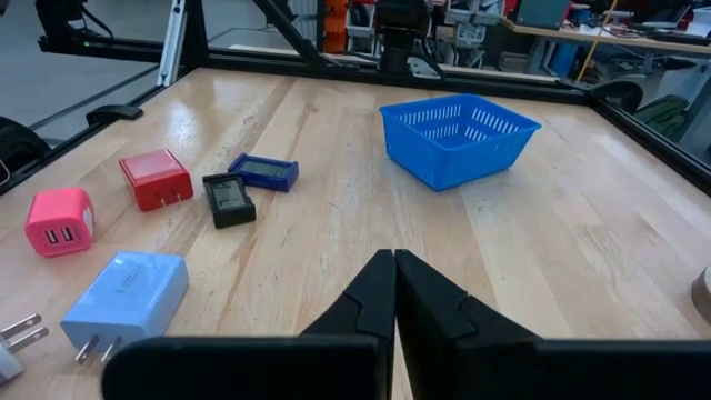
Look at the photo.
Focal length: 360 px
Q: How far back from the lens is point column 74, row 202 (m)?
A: 0.260 m.
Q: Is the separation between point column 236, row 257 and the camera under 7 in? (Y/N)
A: N.
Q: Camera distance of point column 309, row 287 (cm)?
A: 25.7 cm.
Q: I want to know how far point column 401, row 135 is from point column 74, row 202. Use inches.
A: 11.5 in.
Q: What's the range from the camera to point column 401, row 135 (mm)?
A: 387 mm.
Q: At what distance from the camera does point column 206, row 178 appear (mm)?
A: 328 mm.
